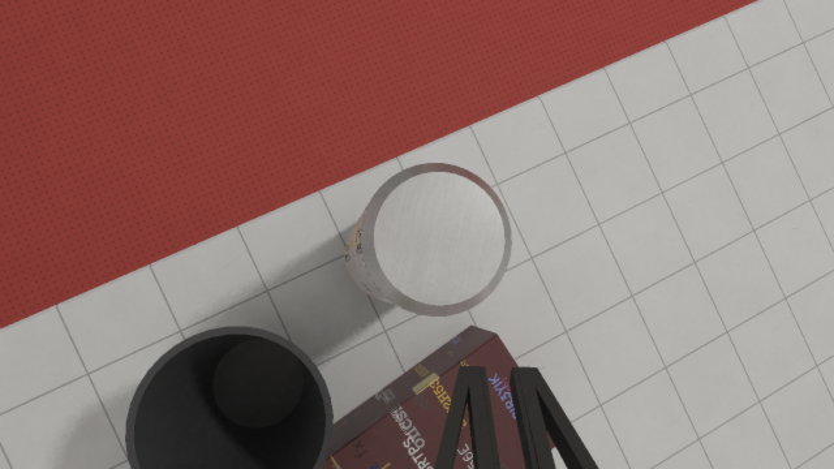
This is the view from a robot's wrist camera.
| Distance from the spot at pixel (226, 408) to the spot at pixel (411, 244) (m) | 0.172 |
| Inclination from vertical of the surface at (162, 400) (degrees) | 7 |
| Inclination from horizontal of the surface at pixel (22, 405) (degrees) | 0 |
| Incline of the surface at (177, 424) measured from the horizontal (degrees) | 83 |
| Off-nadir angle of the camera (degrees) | 11 |
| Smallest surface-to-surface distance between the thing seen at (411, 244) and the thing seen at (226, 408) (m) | 0.036 |
